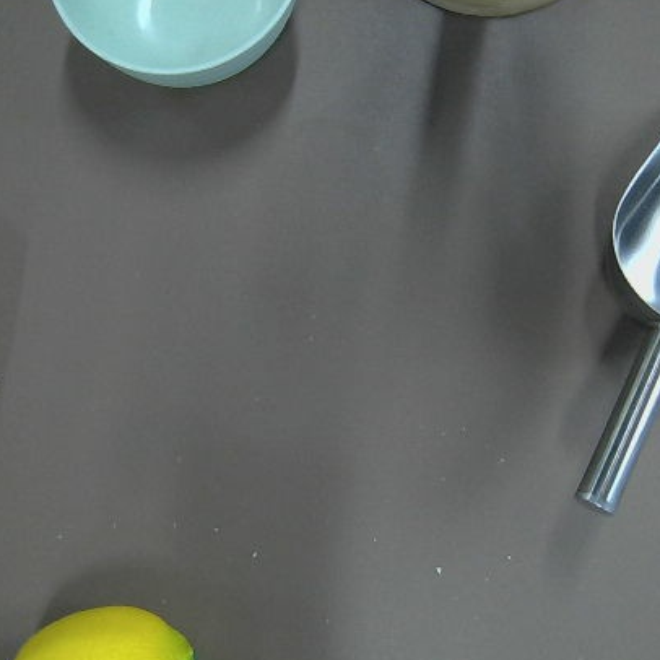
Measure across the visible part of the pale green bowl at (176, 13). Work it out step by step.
Real span ≈ 11.4 cm
Edges: (62, 21), (286, 21)
Apparent span = 286 - 62 = 224 px
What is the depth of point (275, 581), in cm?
39.7
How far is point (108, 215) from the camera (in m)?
0.428
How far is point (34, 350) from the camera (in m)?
0.420
